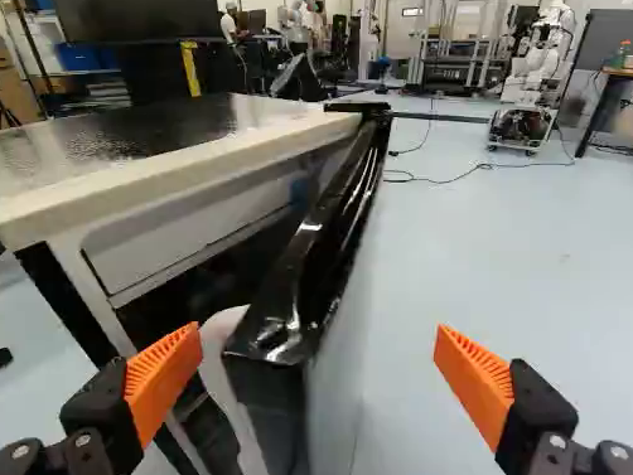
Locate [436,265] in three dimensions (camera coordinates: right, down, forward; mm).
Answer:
(590, 140, 1453)

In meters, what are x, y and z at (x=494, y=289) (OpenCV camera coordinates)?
(0.788, 0.231, 1.296)

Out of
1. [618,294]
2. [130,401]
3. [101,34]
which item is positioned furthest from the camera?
[101,34]

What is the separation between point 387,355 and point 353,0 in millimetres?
9733

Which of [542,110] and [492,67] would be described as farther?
[492,67]

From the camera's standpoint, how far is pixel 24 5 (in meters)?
3.068

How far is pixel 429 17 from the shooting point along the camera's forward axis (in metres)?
6.399

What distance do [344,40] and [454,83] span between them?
3507 mm

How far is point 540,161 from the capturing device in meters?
2.721

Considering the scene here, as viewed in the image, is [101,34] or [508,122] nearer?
[508,122]

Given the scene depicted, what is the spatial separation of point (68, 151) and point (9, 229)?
0.528 feet

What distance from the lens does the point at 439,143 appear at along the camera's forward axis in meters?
3.301

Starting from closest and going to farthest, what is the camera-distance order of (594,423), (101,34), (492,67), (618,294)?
(594,423) < (618,294) < (101,34) < (492,67)

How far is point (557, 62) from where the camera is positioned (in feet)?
8.200

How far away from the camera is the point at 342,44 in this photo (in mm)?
7690

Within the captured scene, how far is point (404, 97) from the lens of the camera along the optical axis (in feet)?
18.523

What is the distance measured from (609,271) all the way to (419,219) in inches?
37.05

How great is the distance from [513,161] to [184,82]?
3.708 m

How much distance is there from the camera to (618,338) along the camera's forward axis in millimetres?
1057

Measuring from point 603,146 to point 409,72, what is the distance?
12.314ft

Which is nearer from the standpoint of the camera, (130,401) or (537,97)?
(130,401)

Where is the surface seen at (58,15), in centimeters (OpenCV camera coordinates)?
(-257.8, -221.4, 313.5)

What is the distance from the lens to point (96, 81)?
408.7 centimetres
